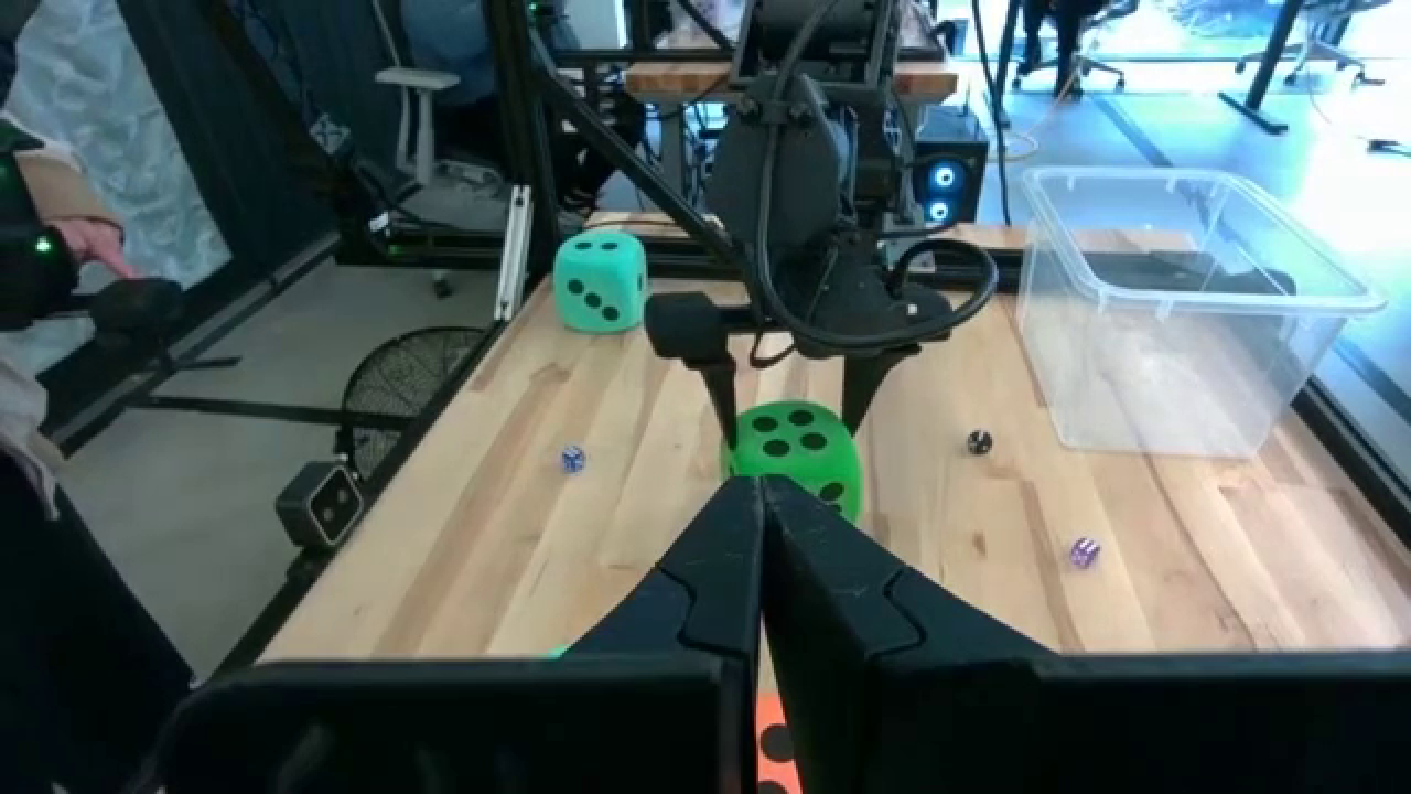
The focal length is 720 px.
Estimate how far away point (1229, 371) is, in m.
0.50
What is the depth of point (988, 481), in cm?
54.1
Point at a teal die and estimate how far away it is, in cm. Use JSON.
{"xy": [600, 263], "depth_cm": 69.6}
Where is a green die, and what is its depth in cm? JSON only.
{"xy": [796, 444], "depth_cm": 46.5}
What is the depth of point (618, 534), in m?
0.51
